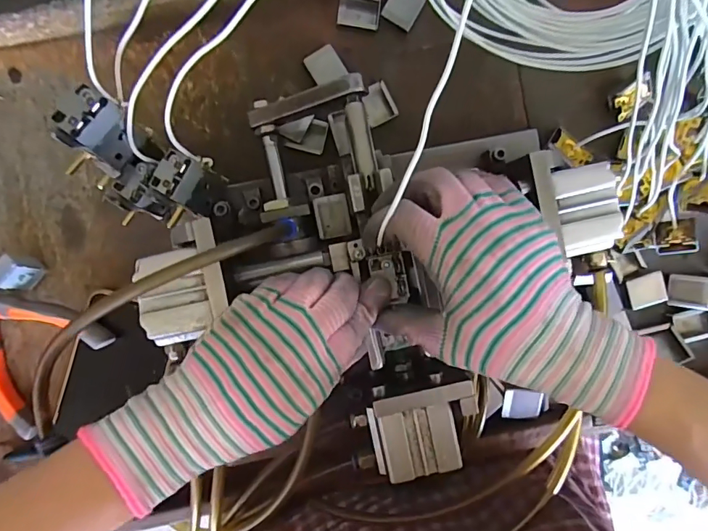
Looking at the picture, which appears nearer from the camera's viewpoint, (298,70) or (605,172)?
(605,172)

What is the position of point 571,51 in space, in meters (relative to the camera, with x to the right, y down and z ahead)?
(0.147, -0.145, 0.306)

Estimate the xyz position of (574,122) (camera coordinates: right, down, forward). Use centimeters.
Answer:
(19.0, -12.3, 39.0)

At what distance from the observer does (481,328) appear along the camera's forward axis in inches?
9.46

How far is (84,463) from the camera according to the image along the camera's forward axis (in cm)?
23.6

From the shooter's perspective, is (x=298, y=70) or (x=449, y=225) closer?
(x=449, y=225)

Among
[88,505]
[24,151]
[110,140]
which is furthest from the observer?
[24,151]

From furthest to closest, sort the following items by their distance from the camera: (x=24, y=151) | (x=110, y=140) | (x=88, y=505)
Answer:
1. (x=24, y=151)
2. (x=110, y=140)
3. (x=88, y=505)

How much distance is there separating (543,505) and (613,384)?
0.401ft

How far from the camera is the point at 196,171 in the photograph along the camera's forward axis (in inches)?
12.11

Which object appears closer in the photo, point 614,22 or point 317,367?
point 317,367

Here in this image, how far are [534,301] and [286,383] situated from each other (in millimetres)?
135

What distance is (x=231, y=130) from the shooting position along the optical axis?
372 millimetres

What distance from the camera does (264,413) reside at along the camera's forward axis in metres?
0.238

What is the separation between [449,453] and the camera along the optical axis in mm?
316

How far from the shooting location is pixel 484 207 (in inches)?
9.82

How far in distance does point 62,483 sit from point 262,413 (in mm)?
104

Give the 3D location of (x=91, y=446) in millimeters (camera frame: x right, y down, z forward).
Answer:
(-133, 92, 235)

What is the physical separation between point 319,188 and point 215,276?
0.114 meters

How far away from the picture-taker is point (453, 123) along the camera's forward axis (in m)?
0.391

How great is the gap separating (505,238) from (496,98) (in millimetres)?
192

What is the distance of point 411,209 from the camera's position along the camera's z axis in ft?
0.814

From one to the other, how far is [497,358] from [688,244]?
21.1cm
